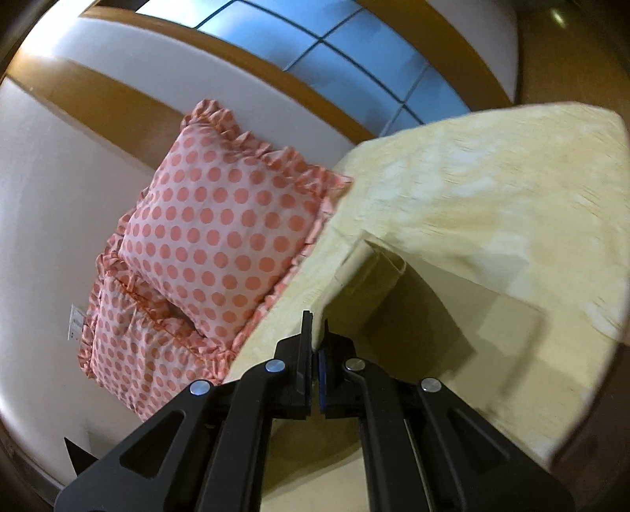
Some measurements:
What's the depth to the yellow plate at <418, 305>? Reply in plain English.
This photo doesn't show any yellow plate.
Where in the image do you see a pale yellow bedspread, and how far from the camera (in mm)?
<492, 205>, 126 millimetres
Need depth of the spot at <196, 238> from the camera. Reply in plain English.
From where the picture was taken, the spot at <196, 238> is about 404 millimetres away.
